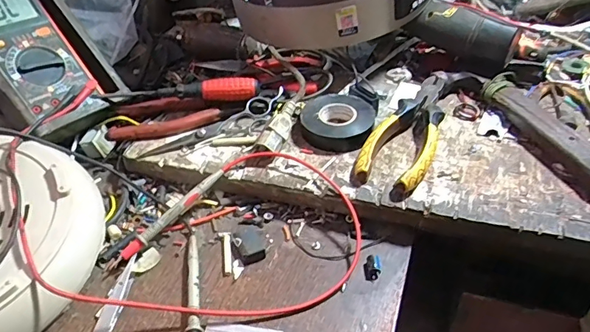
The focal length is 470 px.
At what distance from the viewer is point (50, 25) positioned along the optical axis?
1.647ft

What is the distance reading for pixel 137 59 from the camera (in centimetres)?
60.7

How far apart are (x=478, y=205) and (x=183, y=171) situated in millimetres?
269

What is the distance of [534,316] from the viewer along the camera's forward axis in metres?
1.03

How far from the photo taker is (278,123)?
45.3cm

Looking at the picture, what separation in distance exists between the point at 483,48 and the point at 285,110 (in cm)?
22.7

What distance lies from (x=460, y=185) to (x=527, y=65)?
202 millimetres

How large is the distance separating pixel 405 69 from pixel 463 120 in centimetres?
10.6

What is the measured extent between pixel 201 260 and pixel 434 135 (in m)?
0.24

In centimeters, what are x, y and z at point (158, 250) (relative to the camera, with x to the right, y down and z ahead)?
(-11.8, 7.4, 40.6)

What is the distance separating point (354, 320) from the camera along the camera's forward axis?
1.159 feet

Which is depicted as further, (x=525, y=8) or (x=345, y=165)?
(x=525, y=8)

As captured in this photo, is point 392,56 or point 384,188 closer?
point 384,188

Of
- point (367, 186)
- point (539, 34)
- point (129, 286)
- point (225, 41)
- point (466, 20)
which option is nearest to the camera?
point (129, 286)

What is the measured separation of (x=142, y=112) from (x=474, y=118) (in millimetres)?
353

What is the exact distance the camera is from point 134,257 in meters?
0.39

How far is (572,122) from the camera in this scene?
0.47 meters

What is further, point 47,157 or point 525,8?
point 525,8

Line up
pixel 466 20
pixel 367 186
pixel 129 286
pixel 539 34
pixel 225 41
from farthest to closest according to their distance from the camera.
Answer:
pixel 539 34
pixel 225 41
pixel 466 20
pixel 367 186
pixel 129 286

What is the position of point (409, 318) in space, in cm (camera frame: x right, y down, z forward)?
(28.6, 38.0, 116.6)

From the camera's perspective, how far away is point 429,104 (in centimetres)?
46.8

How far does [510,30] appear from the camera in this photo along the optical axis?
493 mm

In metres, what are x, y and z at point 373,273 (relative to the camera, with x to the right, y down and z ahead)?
(0.063, 0.087, 0.379)
